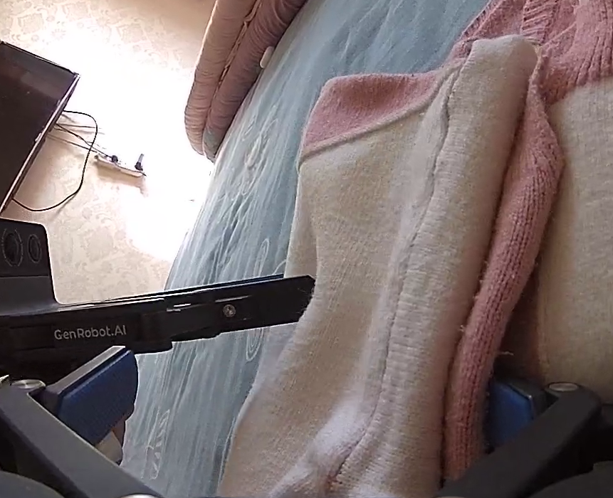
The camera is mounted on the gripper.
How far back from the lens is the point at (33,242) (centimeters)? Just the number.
27.8
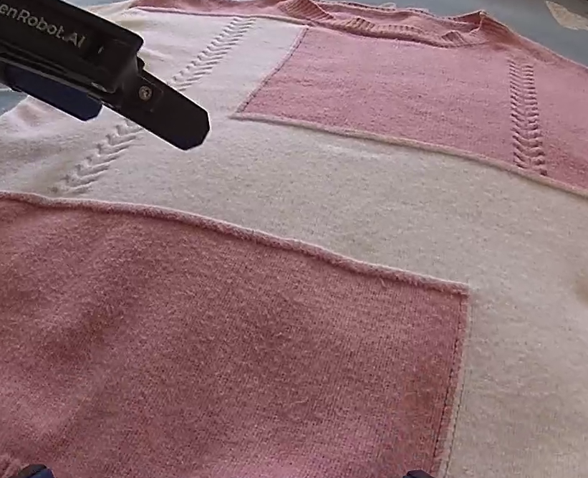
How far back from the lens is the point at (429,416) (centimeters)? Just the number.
16.9
